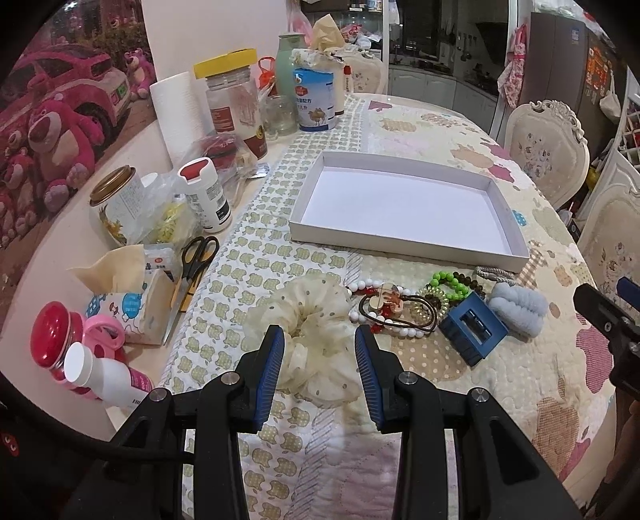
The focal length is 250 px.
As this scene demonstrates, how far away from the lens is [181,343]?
0.24 meters

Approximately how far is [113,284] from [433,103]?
3720mm

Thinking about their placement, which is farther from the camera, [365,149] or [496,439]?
[365,149]

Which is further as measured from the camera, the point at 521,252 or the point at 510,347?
the point at 521,252

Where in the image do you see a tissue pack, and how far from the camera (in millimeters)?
(132, 296), 226 millimeters

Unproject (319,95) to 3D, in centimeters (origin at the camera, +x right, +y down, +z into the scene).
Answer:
(-0.3, -42.0, 49.1)

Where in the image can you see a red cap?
(194, 169)

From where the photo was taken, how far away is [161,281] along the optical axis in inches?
10.29

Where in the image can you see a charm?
[396, 308]

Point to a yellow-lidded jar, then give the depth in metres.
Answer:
(234, 100), 0.373 metres

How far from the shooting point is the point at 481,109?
1.82 metres

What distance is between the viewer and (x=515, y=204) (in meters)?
0.37

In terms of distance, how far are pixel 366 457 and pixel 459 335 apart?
14.8cm

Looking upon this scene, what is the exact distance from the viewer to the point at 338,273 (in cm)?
29.2

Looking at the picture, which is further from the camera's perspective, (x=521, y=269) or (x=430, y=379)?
(x=521, y=269)

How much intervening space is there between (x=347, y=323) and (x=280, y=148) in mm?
458

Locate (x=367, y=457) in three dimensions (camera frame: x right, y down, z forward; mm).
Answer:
(42, 167, 168)

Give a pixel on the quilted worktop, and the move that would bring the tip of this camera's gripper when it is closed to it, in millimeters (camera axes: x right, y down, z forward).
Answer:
[320,472], offset (0, 144, 31)

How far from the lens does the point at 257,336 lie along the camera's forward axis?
0.688ft

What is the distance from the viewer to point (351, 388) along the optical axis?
19.1cm

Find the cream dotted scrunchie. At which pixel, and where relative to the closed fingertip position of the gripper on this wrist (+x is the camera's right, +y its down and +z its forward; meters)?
(316, 320), offset (-0.003, 0.013, 0.094)

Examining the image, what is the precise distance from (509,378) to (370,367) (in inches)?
9.14

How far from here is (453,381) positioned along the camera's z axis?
0.20 m
